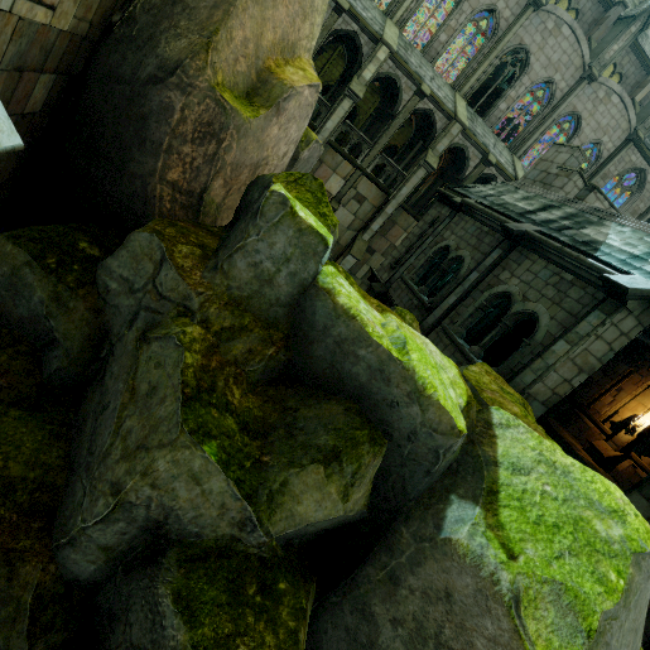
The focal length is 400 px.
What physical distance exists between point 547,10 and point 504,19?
8.42ft

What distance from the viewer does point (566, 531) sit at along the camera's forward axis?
422 centimetres

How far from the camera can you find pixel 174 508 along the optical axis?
3.20 metres

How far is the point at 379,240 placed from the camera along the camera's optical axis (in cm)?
2643

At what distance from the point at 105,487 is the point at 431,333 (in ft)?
35.6

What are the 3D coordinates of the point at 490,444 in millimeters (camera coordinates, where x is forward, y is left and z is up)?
(4934, -1911, -1385)

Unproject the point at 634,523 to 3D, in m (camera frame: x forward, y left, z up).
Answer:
(4.47, -3.15, -2.01)

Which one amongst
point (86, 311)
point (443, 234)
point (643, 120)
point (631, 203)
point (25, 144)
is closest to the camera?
point (86, 311)

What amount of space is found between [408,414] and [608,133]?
34078mm

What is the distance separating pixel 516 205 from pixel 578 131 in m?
20.4

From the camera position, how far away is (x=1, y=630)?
3.05 m

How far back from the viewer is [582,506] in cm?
452

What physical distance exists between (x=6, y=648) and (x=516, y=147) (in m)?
32.8

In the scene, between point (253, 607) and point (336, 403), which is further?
point (336, 403)

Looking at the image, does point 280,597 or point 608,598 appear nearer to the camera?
point 280,597

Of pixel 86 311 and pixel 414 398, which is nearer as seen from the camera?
pixel 414 398

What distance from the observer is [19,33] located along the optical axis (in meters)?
4.06

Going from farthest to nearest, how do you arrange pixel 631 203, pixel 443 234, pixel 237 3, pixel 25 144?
pixel 631 203 → pixel 443 234 → pixel 25 144 → pixel 237 3

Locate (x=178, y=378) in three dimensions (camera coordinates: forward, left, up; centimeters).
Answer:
(347, 129, -45)

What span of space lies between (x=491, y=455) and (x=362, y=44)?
75.8 feet

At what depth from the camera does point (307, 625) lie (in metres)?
3.53

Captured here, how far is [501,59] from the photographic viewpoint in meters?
25.3

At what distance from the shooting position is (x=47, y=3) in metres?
4.22
